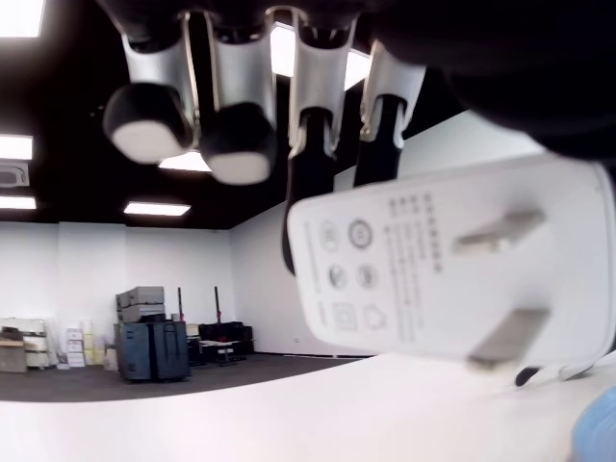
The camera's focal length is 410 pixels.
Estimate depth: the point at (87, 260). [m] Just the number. 5.64
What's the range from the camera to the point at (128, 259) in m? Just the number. 6.07
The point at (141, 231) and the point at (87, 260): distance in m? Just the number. 1.09
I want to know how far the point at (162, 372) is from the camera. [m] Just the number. 4.14
